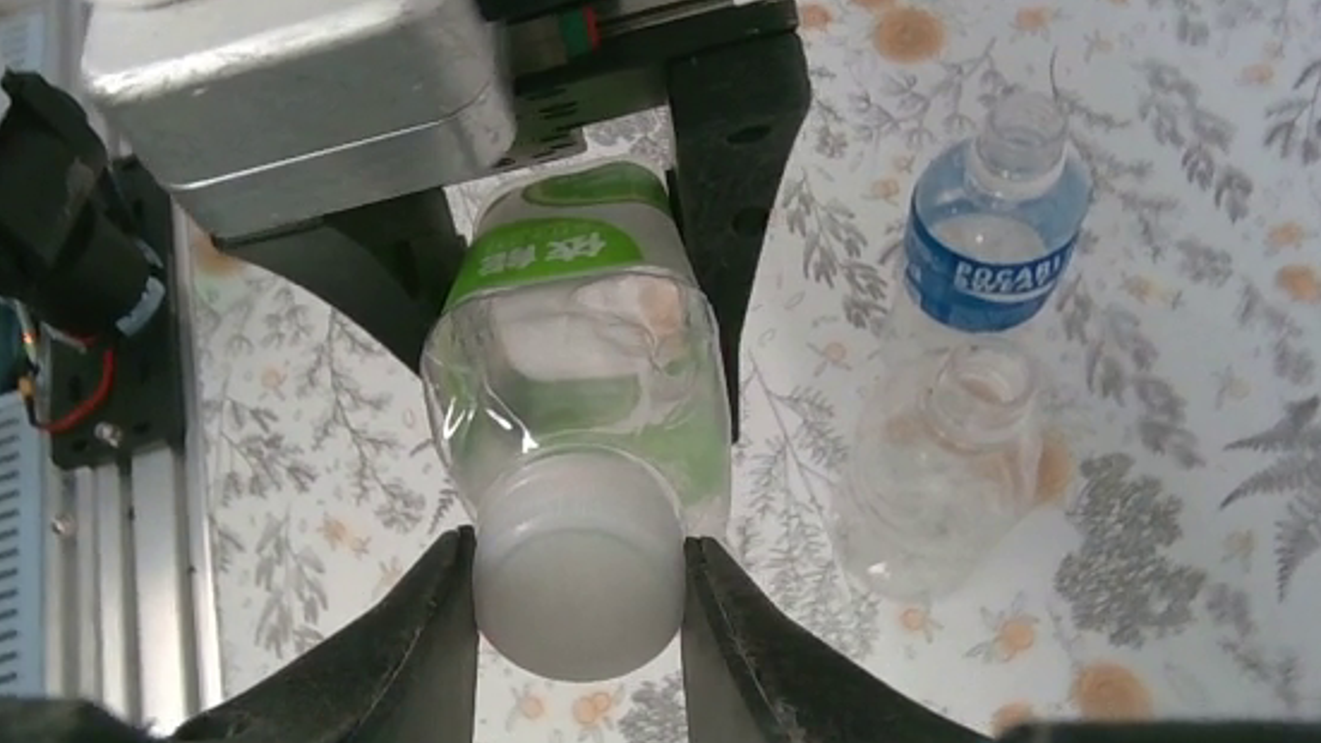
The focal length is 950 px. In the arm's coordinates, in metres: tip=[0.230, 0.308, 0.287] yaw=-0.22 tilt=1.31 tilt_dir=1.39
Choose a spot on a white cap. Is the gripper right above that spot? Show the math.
White cap: at (581, 562)
Where the gripper would land: (585, 556)
Offset right in the image ≈ 0.001 m
Offset up in the image ≈ -0.004 m
Image right, in the arm's axes = (cos(yaw), sin(yaw)) = (cos(-0.22), sin(-0.22)) = (0.976, -0.218)
Image up, in the arm's axes = (-sin(yaw), cos(yaw)) = (0.218, 0.976)
Move = offset right × image right + offset up × image up = 0.001 × (0.976, -0.218) + (-0.004) × (0.218, 0.976) = (0.000, -0.004) m
Target = tip + move = (0.230, 0.308) + (0.000, -0.004) = (0.230, 0.304) m
Length of the move = √(0.000² + (-0.004)²) = 0.004 m
Lined up (within 0.02 m)? 0.004 < 0.02, so yes
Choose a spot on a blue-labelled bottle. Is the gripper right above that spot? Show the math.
Blue-labelled bottle: at (988, 245)
Where the gripper would land: (585, 556)
Offset right in the image ≈ 0.123 m
Offset up in the image ≈ 0.159 m
Image right, in the arm's axes = (cos(yaw), sin(yaw)) = (cos(-0.22), sin(-0.22)) = (0.976, -0.218)
Image up, in the arm's axes = (-sin(yaw), cos(yaw)) = (0.218, 0.976)
Move = offset right × image right + offset up × image up = 0.123 × (0.976, -0.218) + 0.159 × (0.218, 0.976) = (0.155, 0.128) m
Target = tip + move = (0.230, 0.308) + (0.155, 0.128) = (0.385, 0.436) m
Length of the move = √(0.155² + 0.128²) = 0.201 m
Lined up (within 0.02 m)? 0.201 ≥ 0.02, so no
